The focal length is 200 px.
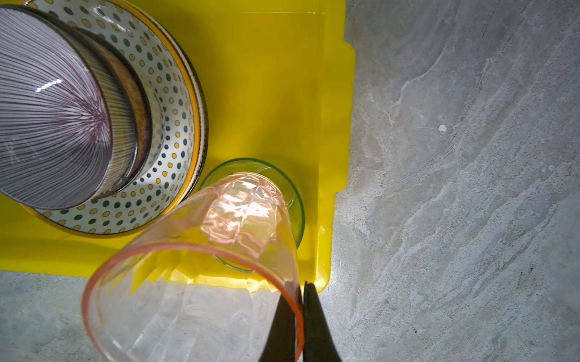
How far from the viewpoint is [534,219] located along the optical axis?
0.228 meters

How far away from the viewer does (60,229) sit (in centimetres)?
19.6

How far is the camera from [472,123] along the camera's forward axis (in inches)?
8.55

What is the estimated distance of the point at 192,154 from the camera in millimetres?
186

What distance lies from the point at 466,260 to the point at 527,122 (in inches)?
6.05

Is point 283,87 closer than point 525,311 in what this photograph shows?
Yes

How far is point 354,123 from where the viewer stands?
226mm

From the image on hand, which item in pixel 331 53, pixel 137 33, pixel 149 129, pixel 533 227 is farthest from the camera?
pixel 533 227

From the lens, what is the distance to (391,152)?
8.97 inches

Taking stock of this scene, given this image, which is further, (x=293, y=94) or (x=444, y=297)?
(x=444, y=297)

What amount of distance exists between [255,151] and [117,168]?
0.124 m

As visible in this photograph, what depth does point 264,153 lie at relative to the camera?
233 millimetres

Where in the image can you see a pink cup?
(245,216)

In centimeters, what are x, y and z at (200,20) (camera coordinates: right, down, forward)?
(-10.3, -15.5, 21.4)

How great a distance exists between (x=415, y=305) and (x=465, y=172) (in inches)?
6.43

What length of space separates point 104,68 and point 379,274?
0.308 metres

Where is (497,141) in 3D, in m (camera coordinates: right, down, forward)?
(0.213, -0.036, 0.218)

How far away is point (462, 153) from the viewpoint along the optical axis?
0.223 meters
